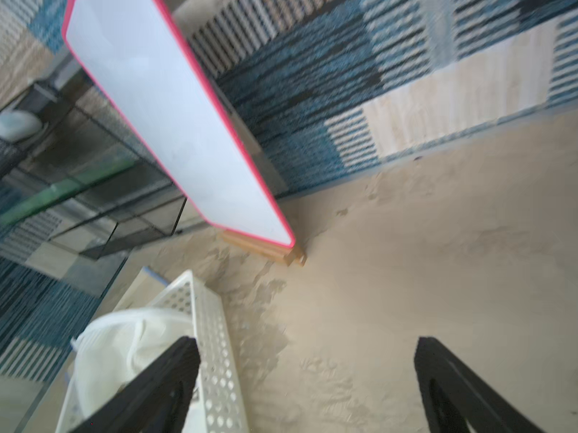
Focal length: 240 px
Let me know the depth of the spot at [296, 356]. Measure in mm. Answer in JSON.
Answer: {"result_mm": 326}
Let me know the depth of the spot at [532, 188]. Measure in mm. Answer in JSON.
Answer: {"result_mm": 283}
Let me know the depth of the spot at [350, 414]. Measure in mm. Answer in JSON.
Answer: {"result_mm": 258}
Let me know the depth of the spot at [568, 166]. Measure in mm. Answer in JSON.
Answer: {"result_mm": 275}
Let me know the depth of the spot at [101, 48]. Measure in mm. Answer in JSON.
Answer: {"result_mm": 321}
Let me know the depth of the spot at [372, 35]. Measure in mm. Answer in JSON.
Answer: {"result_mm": 336}
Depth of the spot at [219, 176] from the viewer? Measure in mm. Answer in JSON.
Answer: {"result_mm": 359}
